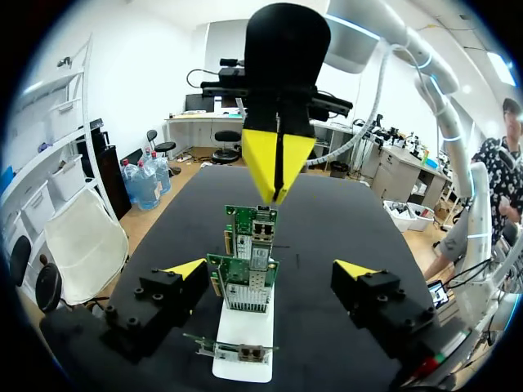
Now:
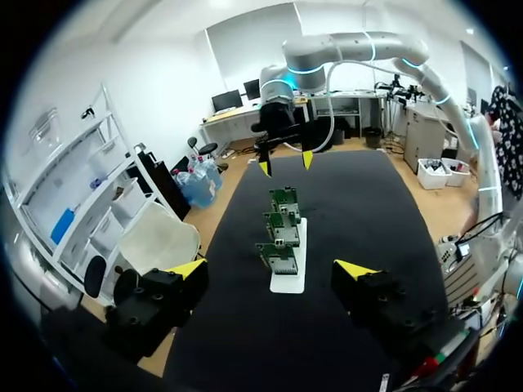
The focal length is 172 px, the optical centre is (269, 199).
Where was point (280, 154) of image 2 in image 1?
[238, 171]
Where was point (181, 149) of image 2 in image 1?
[138, 139]
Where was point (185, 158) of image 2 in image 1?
[140, 151]
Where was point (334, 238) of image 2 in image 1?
[317, 295]
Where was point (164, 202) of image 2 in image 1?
[103, 193]
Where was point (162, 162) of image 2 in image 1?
[113, 147]
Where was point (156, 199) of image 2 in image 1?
[95, 187]
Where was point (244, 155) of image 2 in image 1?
[200, 163]
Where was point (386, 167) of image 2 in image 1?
[373, 202]
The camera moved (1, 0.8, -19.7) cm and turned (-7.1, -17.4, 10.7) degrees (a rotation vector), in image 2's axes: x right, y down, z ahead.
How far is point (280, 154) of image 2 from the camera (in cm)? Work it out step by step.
Match in image 1: (238, 171)
Lens distortion: small
Corrected for the turn = (238, 171) rotated by (7.1, 17.4, -10.7) degrees = (284, 151)
Parallax in x = 284 − 280 = 4 px, too small to triangulate
Depth by eye ≈ 251.8 cm
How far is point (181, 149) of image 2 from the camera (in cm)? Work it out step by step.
Match in image 1: (138, 139)
Lens distortion: too large to triangulate
Depth by eye ≈ 230.1 cm
